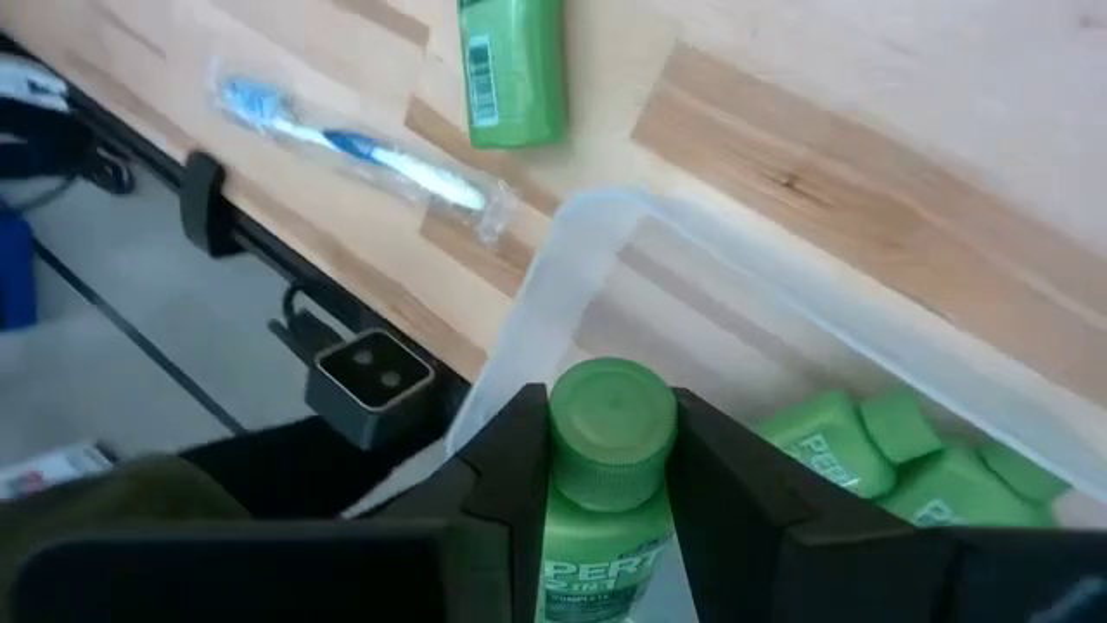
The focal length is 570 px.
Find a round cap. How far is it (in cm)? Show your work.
Position in the image: (613, 400)
Edge pixels: (613, 359), (613, 511)
Apparent size = 511 - 359 = 152 px
True size: about 2.5 cm
Depth = focal length * true size / apparent size = 570 * 2.5 / 152 = 9.4 cm
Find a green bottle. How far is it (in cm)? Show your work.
Position in the image: (512, 28)
Edge pixels: (465, 74), (562, 72)
Apparent size = sqrt((562 - 465)^2 + (74 - 72)^2) = 97 px
True size: about 3.5 cm
Depth = focal length * true size / apparent size = 570 * 3.5 / 97 = 20.6 cm
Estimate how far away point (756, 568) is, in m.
0.065
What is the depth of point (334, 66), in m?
0.267
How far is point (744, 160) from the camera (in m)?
0.197
